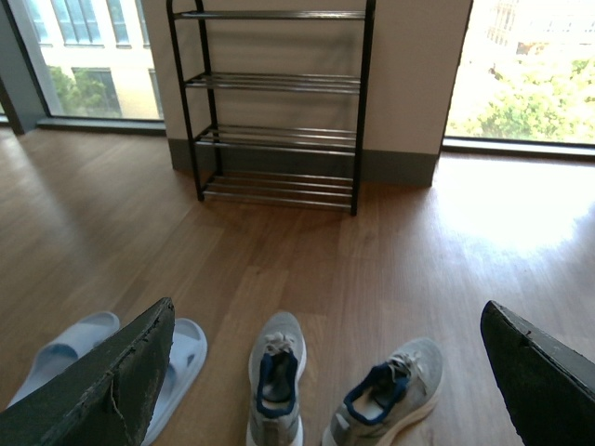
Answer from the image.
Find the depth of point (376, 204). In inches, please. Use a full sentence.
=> The camera is separated from point (376, 204) by 45.0 inches.
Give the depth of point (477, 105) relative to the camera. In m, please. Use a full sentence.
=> From the lens, point (477, 105) is about 1.495 meters away.
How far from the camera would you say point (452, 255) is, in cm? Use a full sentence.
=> Point (452, 255) lies at roughly 94.0 centimeters from the camera.
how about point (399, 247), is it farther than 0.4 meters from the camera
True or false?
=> True
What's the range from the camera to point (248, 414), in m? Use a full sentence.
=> Seen from the camera, point (248, 414) lies at a depth of 0.602 meters.
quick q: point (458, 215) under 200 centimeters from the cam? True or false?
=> True
